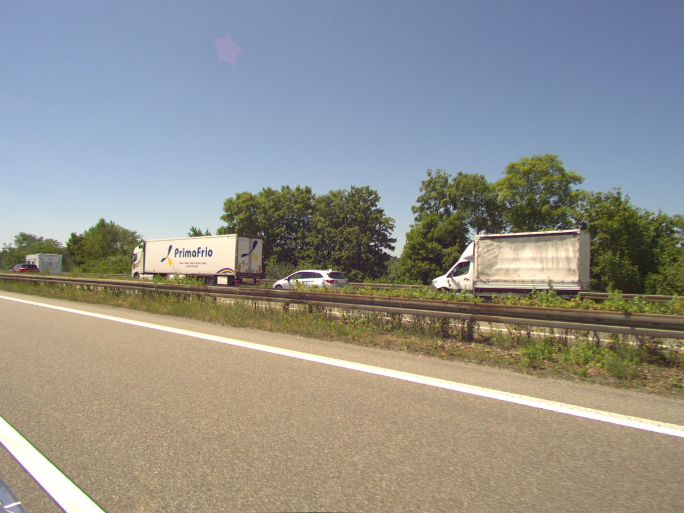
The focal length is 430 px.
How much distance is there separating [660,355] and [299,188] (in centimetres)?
4151

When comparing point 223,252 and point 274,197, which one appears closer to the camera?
point 223,252

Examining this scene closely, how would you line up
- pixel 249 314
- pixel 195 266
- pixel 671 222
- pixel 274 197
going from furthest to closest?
pixel 274 197
pixel 195 266
pixel 671 222
pixel 249 314

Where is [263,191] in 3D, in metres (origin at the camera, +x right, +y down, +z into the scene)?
(-9.12, -7.36, 49.19)

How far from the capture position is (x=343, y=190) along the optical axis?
140 feet

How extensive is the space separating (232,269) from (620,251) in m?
23.1

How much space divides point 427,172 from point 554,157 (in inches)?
382

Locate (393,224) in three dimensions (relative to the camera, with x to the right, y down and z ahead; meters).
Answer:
(4.95, -3.02, 41.52)

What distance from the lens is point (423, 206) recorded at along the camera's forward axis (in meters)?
37.9

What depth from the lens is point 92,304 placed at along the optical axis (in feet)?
50.7

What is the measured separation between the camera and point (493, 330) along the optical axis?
721 cm

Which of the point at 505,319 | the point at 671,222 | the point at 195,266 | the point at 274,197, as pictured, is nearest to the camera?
the point at 505,319

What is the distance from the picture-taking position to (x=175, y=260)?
35250mm

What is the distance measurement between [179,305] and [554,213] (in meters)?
25.2

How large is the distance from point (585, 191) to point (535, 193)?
3.07 metres

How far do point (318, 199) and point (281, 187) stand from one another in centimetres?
611

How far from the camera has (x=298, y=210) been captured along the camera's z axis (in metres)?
43.2

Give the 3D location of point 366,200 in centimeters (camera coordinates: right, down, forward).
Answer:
(223, -509, 4003)

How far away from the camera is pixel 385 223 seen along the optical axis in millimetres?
41758

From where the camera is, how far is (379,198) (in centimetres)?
4044

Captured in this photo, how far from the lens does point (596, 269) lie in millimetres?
17740

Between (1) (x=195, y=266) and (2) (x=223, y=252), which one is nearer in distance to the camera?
(2) (x=223, y=252)

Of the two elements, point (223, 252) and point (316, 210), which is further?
point (316, 210)
